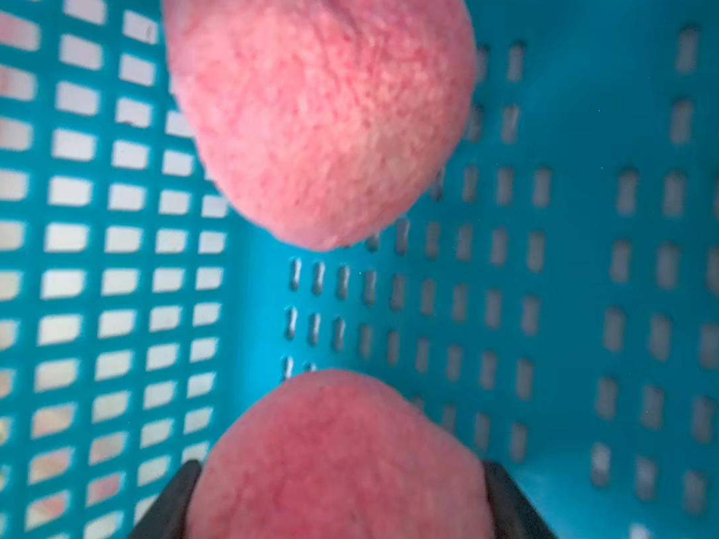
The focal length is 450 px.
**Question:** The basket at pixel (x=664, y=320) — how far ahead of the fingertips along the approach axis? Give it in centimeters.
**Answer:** 2.0 cm.

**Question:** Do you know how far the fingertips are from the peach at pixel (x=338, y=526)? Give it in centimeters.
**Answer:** 2.8 cm.

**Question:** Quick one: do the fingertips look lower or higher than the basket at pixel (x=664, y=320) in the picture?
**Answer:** Lower.

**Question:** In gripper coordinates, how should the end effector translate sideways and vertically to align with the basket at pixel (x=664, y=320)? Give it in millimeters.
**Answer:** 73 mm to the right / 26 mm up.

